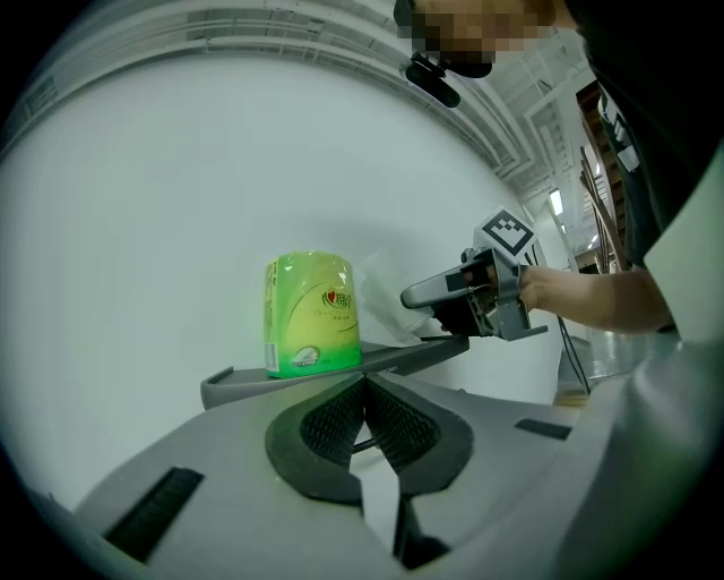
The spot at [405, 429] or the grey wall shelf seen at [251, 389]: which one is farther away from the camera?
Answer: the grey wall shelf seen at [251, 389]
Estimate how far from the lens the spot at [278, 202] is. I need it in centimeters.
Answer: 23.6 cm
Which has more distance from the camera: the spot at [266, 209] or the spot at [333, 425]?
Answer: the spot at [266, 209]
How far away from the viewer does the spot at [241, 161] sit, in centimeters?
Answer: 22.1 cm
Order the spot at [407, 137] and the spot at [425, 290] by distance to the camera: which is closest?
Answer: the spot at [425, 290]
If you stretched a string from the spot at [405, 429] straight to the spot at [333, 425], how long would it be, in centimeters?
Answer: 3.5 cm
